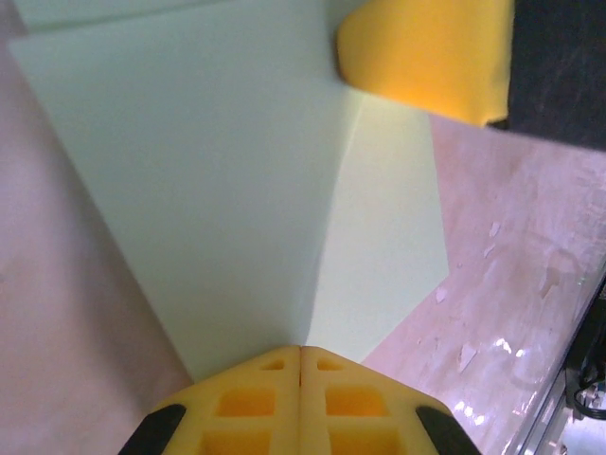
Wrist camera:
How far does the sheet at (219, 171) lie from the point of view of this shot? Roughly 3.0 inches.
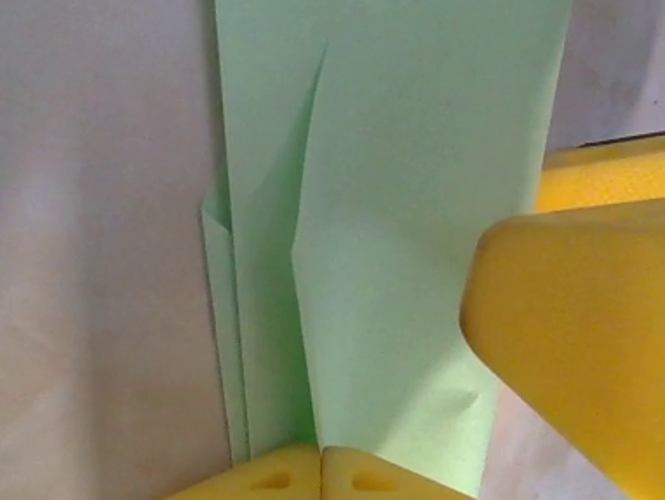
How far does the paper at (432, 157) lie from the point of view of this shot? Roughly 3.9 inches.
